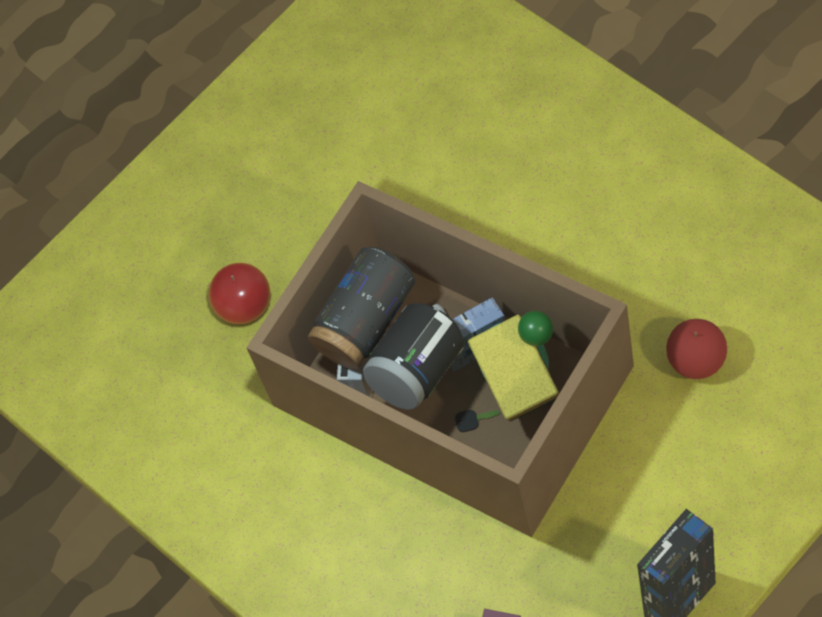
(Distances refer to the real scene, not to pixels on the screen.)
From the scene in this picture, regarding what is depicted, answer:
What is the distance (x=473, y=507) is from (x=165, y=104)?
4.879 ft

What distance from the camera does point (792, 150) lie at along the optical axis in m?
3.764

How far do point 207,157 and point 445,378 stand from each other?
0.480 meters

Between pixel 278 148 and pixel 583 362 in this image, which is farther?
pixel 278 148

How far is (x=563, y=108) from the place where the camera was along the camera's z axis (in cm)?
297.5

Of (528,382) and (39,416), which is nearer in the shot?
(528,382)

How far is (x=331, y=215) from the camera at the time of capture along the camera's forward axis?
9.677 feet

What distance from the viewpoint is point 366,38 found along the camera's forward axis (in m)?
3.071

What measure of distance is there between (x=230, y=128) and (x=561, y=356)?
580 mm

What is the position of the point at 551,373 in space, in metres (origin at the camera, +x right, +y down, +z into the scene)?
(0.176, 0.081, 2.797)

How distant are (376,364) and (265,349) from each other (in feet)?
0.452

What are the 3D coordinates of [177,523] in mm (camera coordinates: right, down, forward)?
(-292, 268, 2778)

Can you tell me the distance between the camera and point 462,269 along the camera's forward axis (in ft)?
9.151

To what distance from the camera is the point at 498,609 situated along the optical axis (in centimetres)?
266.8

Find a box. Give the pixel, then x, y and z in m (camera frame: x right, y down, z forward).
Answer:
(678,568), at (0.298, 0.289, 2.473)

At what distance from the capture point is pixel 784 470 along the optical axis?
2698 mm

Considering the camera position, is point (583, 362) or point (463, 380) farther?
point (463, 380)

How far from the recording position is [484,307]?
109.01 inches
